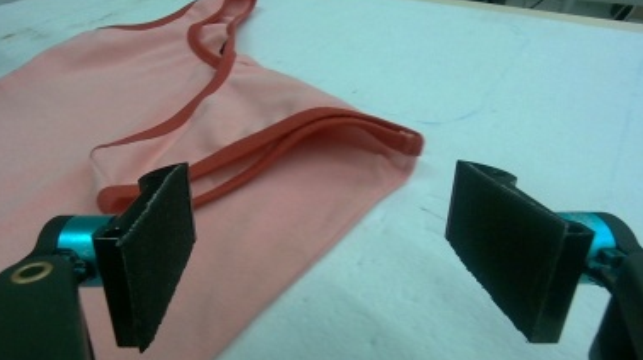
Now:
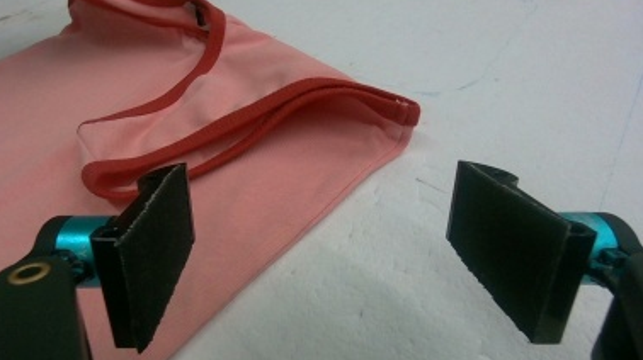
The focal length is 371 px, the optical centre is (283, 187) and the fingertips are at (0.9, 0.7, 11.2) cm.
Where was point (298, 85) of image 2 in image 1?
[307, 114]
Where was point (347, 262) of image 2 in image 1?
[358, 290]
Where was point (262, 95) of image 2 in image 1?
[271, 123]
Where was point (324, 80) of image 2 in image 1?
[331, 110]
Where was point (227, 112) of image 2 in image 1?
[237, 138]
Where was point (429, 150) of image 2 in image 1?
[432, 179]
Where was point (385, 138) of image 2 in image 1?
[390, 167]
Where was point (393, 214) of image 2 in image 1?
[400, 243]
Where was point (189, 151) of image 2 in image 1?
[200, 177]
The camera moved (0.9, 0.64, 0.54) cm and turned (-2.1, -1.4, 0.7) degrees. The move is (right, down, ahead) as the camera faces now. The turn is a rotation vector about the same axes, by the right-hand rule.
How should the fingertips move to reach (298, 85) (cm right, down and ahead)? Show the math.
Same point in image 1: (307, 114)
Lens distortion: small
With the camera's turn undone = (307, 114) rotated by (2.1, 1.4, -0.7) degrees = (315, 99)
Disparity in x = 315 - 298 = 17 px
Pixels from centre = 315 - 283 = 32 px
Depth = (focal length × move right - pixels from centre × move ahead) / disparity = (371 × 0.9 - 32 × 0.54) / 17 = (333.9 - 17.28) / 17 = 316.62 / 17 = 18.6 cm
Right of the camera = (x - centre x) × depth / focal length = (298 - 283) × 18.6 / 371 = 0.8 cm
Down from the camera = (y - centre y) × depth / focal length = (85 - 187) × 18.6 / 371 = -5.1 cm
From the fingertips = (right, down, depth) - fingertips = (0.8, -5.1, 18.6) - (0.9, 0.7, 11.2) = (-0.1, -5.8, 7.4) cm
Between the fingers? no
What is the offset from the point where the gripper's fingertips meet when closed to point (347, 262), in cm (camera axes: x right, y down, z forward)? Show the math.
Same point in image 1: (358, 290)
Lens distortion: small
With the camera's turn undone = (358, 290) rotated by (2.1, 1.4, -0.7) degrees = (368, 275)
Disparity in x = 368 - 347 = 21 px
Pixels from centre = 368 - 283 = 85 px
Depth = (focal length × move right - pixels from centre × move ahead) / disparity = (371 × 0.9 - 85 × 0.54) / 21 = (333.9 - 45.9) / 21 = 288 / 21 = 13.7 cm
Right of the camera = (x - centre x) × depth / focal length = (347 - 283) × 13.7 / 371 = 2.4 cm
Down from the camera = (y - centre y) × depth / focal length = (262 - 187) × 13.7 / 371 = 2.8 cm
From the fingertips = (right, down, depth) - fingertips = (2.4, 2.8, 13.7) - (0.9, 0.7, 11.2) = (1.5, 2.1, 2.5) cm
Between the fingers? no
